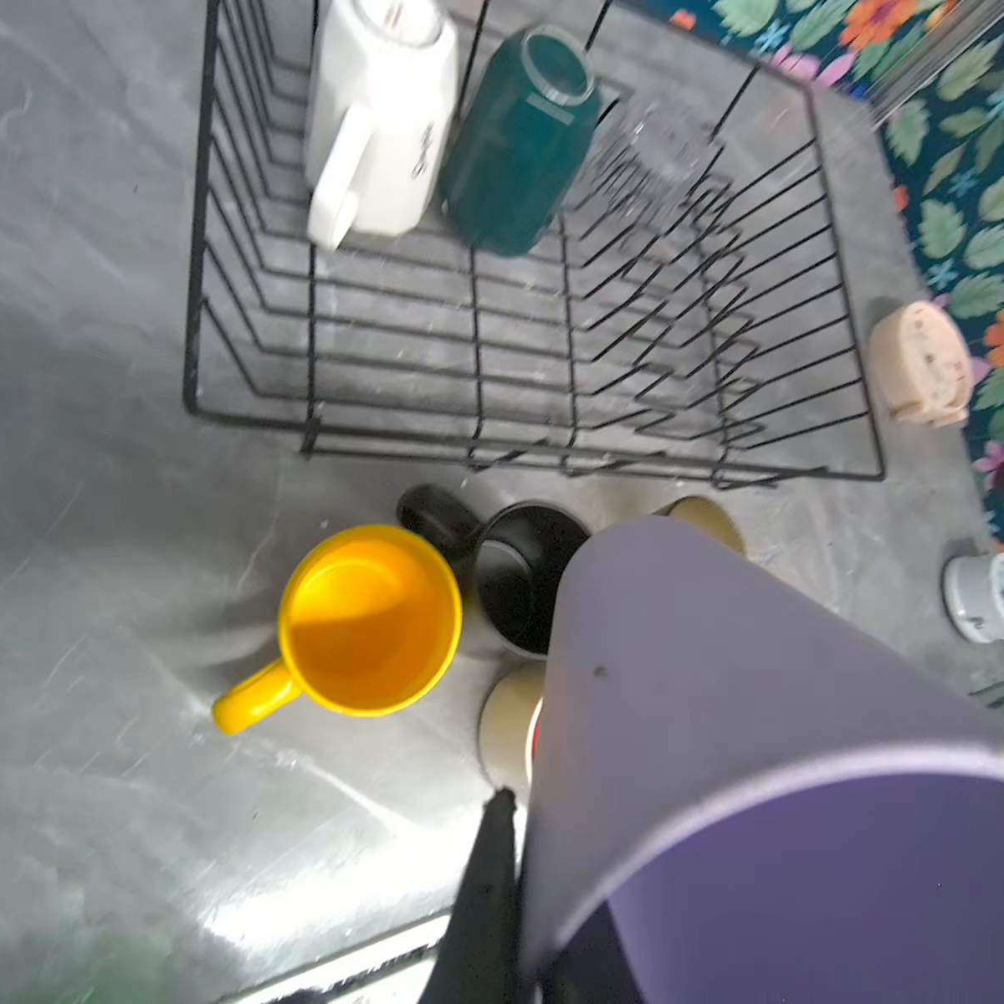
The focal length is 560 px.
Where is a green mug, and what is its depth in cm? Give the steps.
Pixel: (519, 148)
Opposite edges: (467, 115), (580, 167)
Span in the image = sqrt((580 - 467)**2 + (167 - 115)**2) = 124 px
Physical span ~ 7.4 cm
Depth = focal length * physical span / span in the image = 560 * 7.4 / 124 = 33.4 cm
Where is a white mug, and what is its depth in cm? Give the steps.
Pixel: (386, 43)
Opposite edges: (308, 120), (448, 128)
Span in the image = sqrt((448 - 308)**2 + (128 - 120)**2) = 140 px
Physical span ~ 7.5 cm
Depth = focal length * physical span / span in the image = 560 * 7.5 / 140 = 30.0 cm
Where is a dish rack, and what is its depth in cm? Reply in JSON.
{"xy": [637, 350], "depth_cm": 47.9}
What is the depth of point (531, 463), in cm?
40.0
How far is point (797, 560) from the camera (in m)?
0.508
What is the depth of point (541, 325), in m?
0.442
